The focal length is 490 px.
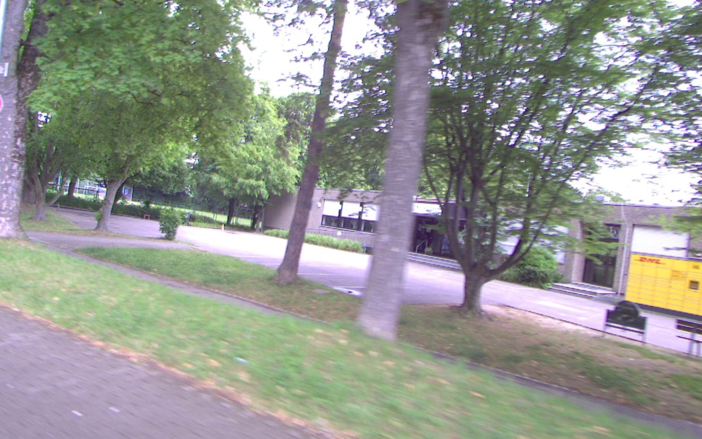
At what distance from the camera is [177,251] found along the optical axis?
1954cm

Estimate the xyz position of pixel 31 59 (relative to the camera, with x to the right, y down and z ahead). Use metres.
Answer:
(-7.01, -3.36, 10.92)

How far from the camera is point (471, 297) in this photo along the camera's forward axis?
1341 cm

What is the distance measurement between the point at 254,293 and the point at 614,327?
9676 millimetres

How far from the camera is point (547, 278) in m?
22.8

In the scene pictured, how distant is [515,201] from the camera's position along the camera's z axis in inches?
409

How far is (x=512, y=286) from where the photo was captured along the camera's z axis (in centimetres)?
2246

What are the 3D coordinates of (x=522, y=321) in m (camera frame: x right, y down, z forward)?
(4.80, 2.75, 13.68)

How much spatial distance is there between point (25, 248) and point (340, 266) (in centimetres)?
1398

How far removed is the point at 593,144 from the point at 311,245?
25761 millimetres

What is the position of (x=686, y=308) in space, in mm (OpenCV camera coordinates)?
(12090, 3109, 17632)

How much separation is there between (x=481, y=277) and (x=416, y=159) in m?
8.59

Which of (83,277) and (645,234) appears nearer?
(83,277)

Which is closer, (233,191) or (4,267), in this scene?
(4,267)

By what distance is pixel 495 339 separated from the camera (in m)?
11.3

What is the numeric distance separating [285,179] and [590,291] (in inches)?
1089

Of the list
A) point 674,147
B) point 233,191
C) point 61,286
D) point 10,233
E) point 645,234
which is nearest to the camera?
point 61,286

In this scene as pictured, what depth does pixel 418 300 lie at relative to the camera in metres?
14.9

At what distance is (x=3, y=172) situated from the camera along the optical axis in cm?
1029

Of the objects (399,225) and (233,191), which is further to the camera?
(233,191)

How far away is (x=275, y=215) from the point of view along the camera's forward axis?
47.2 meters

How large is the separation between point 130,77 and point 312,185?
5.71 metres

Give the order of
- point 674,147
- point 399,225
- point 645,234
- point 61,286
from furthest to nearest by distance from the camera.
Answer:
point 645,234
point 674,147
point 61,286
point 399,225
